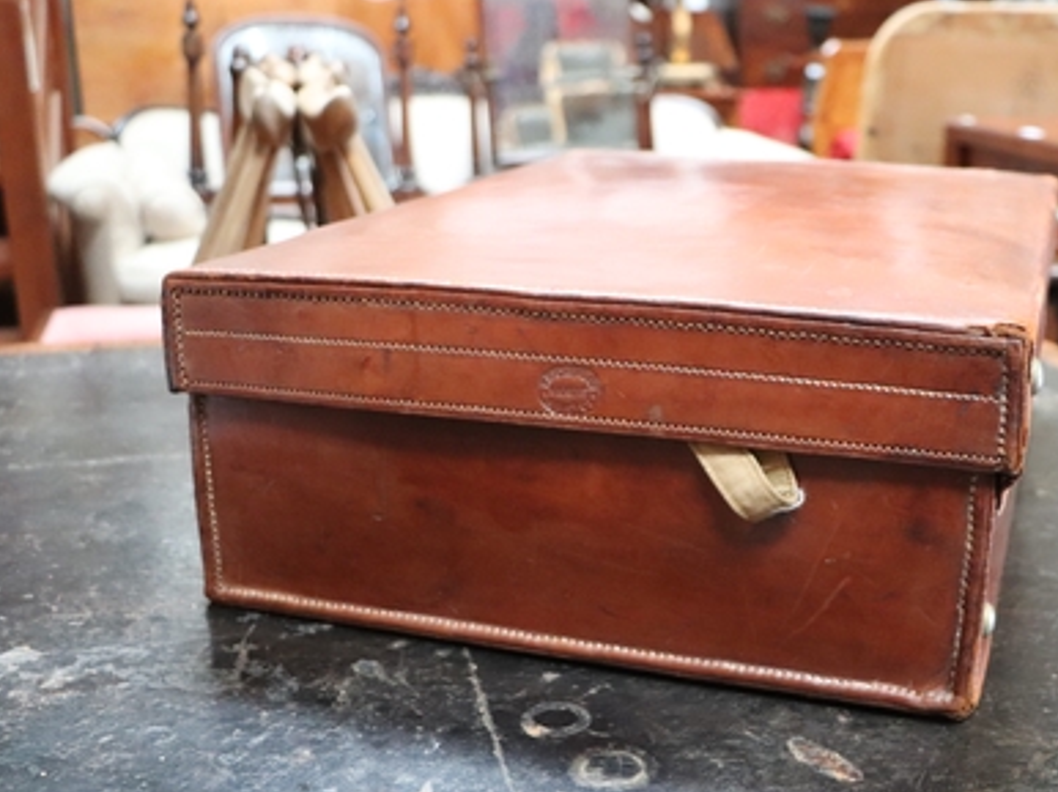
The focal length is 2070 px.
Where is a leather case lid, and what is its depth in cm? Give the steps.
Location: (659, 308)
Endpoints: (165, 308), (1045, 291)
Size in pixels = √((1045 − 165)² + (308 − 291)²) = 880 px
Physical size ≈ 42.5 cm
Depth = focal length × physical size / size in pixels = 2070 × 42.5 / 880 = 100.0 cm
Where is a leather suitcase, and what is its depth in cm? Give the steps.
Location: (626, 415)
Endpoints: (190, 415), (1029, 415)
Size in pixels = 1029 − 190 = 839 px
Physical size ≈ 40.5 cm
Depth = focal length × physical size / size in pixels = 2070 × 40.5 / 839 = 99.9 cm
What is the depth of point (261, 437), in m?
1.031
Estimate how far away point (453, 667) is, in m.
1.017
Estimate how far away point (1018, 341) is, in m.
0.933
